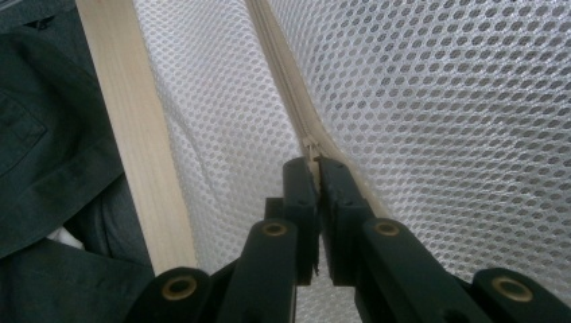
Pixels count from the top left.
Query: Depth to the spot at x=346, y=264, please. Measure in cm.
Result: About 7.6cm from the camera.
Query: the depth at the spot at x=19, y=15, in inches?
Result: Maybe 11.0in.
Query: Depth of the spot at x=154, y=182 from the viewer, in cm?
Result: It's 17.2cm away.
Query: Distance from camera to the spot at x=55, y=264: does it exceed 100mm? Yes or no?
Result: Yes.
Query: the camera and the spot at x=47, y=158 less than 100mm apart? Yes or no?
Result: No.
